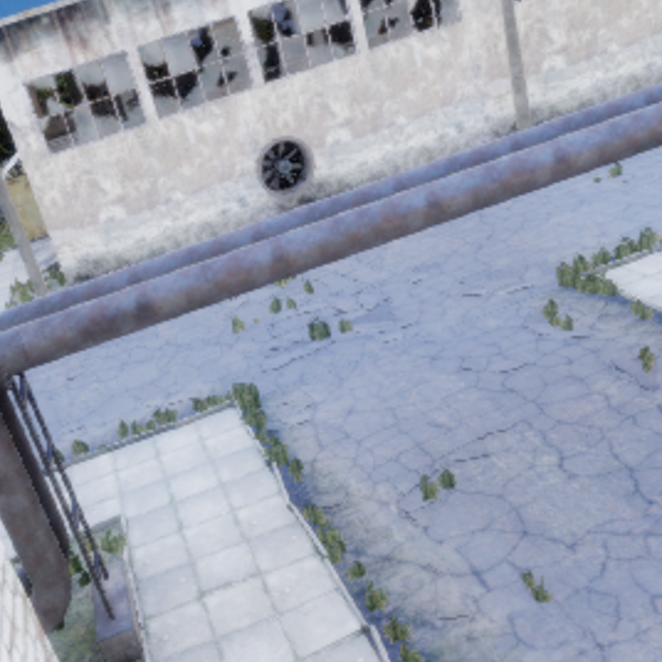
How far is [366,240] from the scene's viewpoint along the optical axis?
10.7m

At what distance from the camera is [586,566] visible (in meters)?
11.6

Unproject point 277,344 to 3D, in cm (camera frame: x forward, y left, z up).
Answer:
(2099, 153, -35)

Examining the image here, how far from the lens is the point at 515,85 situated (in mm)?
27286

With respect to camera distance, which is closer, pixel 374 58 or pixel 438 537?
pixel 438 537

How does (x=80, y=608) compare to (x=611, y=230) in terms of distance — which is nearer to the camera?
(x=80, y=608)

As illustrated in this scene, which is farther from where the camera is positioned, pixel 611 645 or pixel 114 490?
pixel 114 490

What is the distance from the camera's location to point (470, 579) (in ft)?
38.8

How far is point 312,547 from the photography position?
1312 centimetres

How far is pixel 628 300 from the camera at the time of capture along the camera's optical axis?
18839mm

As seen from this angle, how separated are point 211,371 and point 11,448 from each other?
10.4 meters

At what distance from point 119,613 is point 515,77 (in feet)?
71.9

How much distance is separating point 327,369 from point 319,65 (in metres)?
14.9

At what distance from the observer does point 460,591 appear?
11.6 m

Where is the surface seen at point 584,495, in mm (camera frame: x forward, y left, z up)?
(13052, -3794, -2550)

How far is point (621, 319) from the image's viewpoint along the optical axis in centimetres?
1808

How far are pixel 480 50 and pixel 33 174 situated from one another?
17.3 metres

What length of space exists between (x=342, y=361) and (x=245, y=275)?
9.13m

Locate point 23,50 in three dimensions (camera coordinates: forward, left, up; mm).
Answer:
(25539, 10475, 9527)

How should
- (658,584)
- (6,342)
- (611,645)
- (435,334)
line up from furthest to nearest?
(435,334), (658,584), (611,645), (6,342)

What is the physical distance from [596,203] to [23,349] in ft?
65.0

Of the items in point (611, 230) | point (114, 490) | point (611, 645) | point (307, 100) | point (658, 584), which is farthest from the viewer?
point (307, 100)

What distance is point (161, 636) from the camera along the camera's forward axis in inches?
466
